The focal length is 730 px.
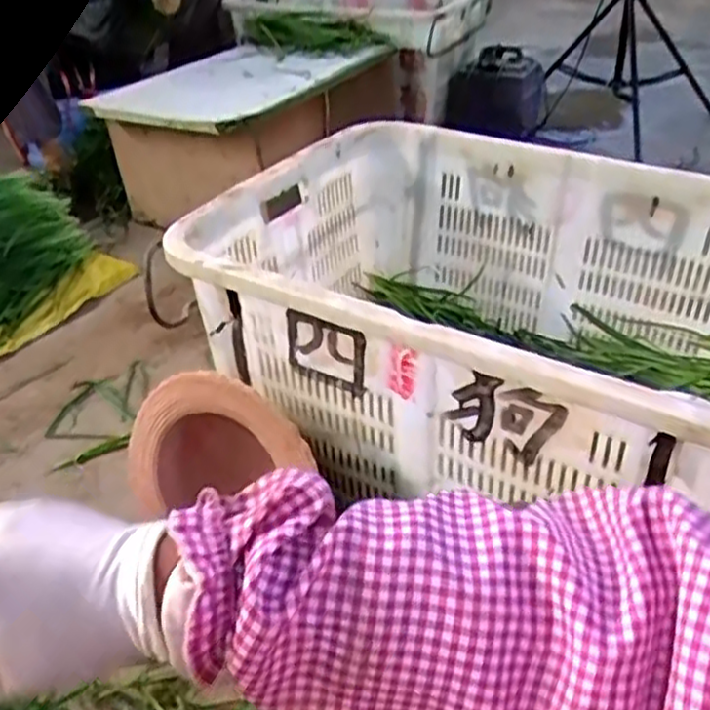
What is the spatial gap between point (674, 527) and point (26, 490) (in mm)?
904

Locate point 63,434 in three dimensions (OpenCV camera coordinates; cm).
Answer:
(-42.0, 11.5, 105.2)

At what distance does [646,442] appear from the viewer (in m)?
0.589

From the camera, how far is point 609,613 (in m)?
0.280

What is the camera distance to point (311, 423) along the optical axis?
0.822 m

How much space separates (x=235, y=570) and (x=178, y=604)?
2.4cm

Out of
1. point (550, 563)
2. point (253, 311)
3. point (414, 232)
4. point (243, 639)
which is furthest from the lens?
point (414, 232)

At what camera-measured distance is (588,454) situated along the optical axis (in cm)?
62.8

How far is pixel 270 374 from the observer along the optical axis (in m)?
0.811

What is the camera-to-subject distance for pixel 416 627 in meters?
0.277

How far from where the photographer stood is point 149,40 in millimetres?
1771

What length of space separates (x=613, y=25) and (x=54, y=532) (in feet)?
5.343

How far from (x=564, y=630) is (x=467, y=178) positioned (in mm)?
817

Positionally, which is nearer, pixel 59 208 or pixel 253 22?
pixel 59 208

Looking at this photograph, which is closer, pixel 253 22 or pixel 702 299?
pixel 702 299

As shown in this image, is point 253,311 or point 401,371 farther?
point 253,311

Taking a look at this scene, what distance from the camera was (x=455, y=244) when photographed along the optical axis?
109.2cm

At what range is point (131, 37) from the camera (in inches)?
69.79

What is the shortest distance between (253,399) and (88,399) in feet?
1.569

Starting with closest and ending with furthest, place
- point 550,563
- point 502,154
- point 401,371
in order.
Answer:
point 550,563
point 401,371
point 502,154

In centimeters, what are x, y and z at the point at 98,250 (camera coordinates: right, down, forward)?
(-52.7, -21.5, 149.5)

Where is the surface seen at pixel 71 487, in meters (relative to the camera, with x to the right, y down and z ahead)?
(-0.384, 0.179, 0.990)

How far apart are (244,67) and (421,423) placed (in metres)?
1.102
